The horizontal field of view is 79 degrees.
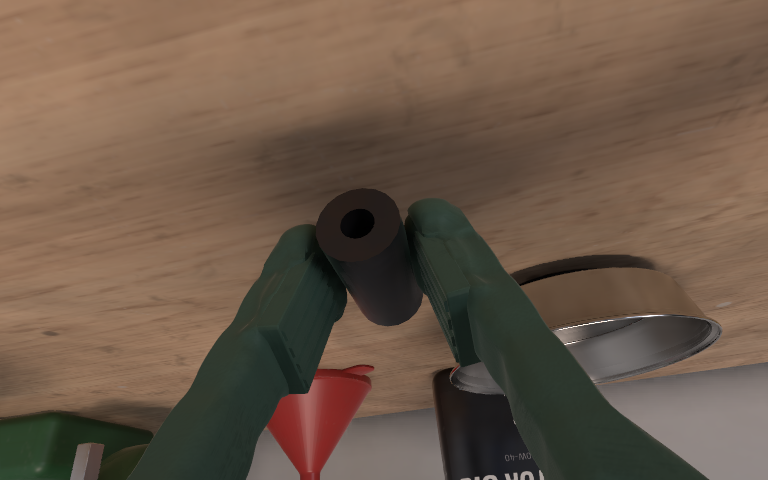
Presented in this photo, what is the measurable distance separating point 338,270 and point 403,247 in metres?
0.02

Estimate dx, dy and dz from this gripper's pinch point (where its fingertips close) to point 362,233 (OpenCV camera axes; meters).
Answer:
(-0.003, -0.007, -0.007)

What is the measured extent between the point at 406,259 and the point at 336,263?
20mm

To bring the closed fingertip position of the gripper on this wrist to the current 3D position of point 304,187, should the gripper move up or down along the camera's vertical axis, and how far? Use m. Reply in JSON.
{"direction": "up", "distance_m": 0.024}

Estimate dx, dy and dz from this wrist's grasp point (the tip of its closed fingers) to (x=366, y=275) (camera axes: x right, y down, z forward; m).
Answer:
(-0.002, 0.004, -0.018)

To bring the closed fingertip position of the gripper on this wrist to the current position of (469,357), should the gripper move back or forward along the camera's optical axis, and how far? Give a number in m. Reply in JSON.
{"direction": "back", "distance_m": 0.032}

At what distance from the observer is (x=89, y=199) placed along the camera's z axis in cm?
16.8

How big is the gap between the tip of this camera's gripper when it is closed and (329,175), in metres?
0.05

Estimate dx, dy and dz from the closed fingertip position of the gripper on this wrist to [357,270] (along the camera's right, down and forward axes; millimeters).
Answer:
(-4, 3, -21)

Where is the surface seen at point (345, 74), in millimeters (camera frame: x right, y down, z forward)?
(-11, -47, 131)

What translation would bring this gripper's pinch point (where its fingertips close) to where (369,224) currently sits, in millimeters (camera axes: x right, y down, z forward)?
(-1, -9, -11)

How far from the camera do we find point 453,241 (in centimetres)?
11.2

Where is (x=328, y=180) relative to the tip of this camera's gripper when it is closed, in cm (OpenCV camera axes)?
(-1.8, -2.7, 3.6)

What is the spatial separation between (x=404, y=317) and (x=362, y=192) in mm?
45

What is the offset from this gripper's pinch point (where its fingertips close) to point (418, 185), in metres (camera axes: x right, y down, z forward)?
(0.016, -0.026, 0.043)

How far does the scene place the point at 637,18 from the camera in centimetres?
12.4

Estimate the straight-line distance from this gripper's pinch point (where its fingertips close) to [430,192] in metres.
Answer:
0.06

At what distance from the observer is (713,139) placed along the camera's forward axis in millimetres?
171

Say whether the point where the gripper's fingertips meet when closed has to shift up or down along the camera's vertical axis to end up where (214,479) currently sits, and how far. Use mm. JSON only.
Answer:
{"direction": "down", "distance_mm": 37}

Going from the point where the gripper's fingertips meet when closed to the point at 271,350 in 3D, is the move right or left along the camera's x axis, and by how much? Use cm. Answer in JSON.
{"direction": "left", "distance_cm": 2.2}
